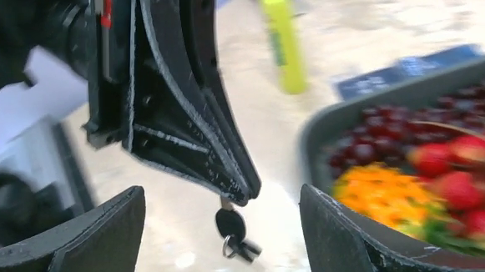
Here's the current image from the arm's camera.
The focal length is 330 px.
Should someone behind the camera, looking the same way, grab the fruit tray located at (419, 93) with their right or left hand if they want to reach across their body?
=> left
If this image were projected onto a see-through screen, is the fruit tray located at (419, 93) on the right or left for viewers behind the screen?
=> left
